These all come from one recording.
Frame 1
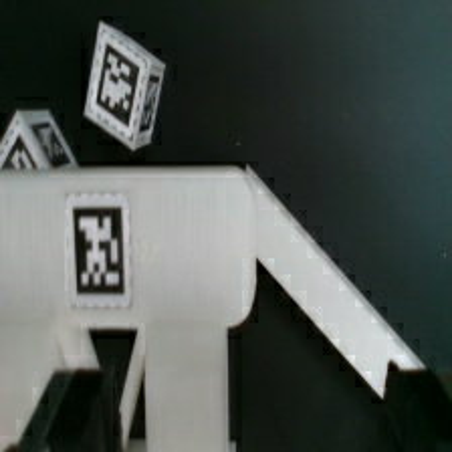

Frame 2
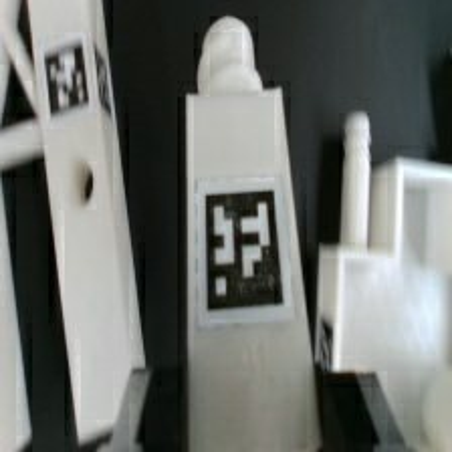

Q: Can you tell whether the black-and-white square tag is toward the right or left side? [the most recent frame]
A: Left
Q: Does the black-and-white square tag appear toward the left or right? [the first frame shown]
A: Left
